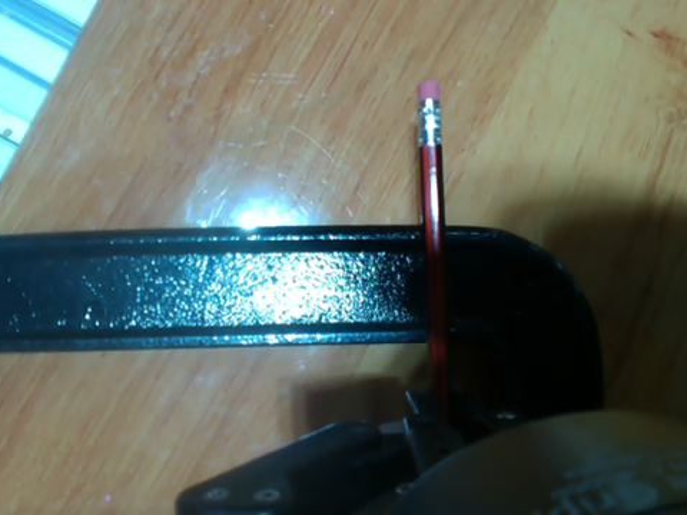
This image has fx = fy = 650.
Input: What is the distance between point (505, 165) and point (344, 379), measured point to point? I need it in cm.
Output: About 11.1 centimeters, straight-line.
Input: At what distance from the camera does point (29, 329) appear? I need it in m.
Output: Roughly 0.251 meters.
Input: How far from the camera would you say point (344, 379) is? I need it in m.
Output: Roughly 0.267 meters.
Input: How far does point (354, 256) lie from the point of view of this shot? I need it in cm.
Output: Estimated at 25.6 centimeters.
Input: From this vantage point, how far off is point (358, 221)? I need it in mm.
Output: It's 266 millimeters away.
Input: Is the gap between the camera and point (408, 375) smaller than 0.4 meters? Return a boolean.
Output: true
